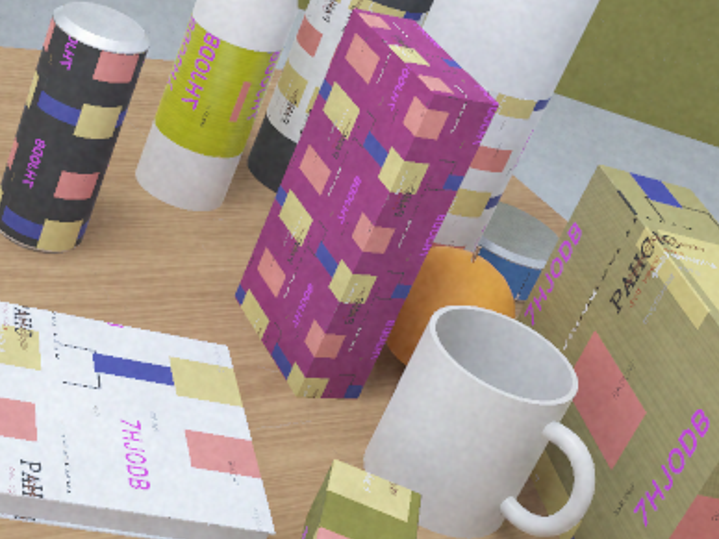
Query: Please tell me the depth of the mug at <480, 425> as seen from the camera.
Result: 680 millimeters from the camera.
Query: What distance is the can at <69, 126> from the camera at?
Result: The camera is 744 millimeters from the can at <69, 126>.
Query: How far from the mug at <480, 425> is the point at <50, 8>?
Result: They're about 2217 millimeters apart.
